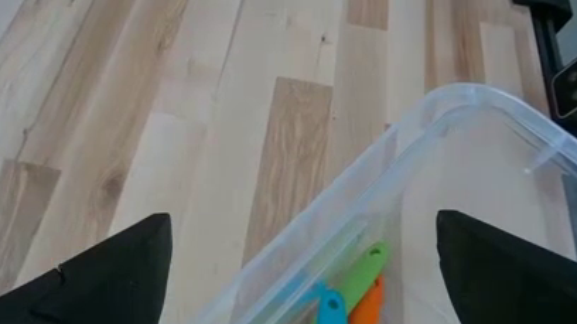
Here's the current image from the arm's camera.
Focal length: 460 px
Would you say point x=122, y=13 sits under 900 millimeters away from the camera? True or false?
True

how far away is point x=24, y=224 from the camera in this shot
286 millimeters

what is distance between point x=24, y=224 and point x=122, y=13
193 millimeters

Could you estimate how far point x=529, y=299 is from the camera?
78 millimeters

For this image, determine the depth of point x=535, y=0.
456 millimeters

Point x=219, y=270 — depth?
293 millimeters

Please determine how far apart point x=529, y=299 and point x=535, y=0 are.
466 millimeters

How far from the camera would you say point x=464, y=236 is?
95 millimeters

